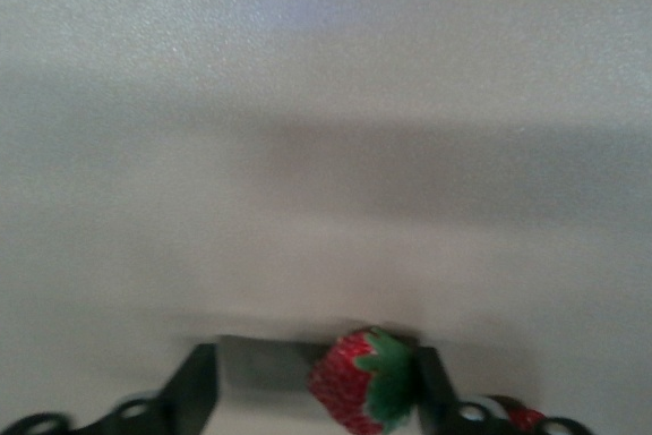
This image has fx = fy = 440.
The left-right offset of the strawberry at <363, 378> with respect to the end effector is 0.6 in right.
